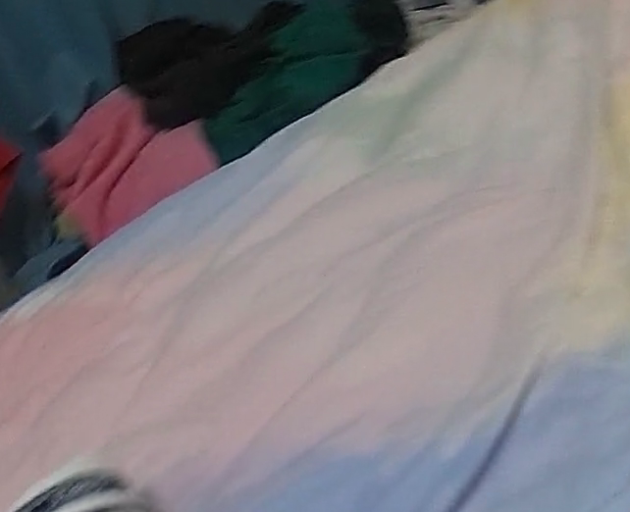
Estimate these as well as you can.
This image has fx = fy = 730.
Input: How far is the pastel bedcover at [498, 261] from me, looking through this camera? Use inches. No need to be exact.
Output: 15 in
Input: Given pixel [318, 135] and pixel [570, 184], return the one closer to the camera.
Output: pixel [570, 184]
